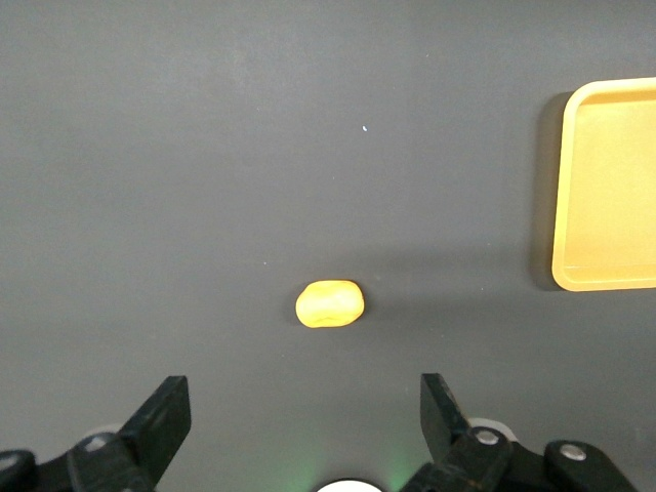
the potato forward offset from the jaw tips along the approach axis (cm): 34.7
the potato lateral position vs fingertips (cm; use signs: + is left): -0.8
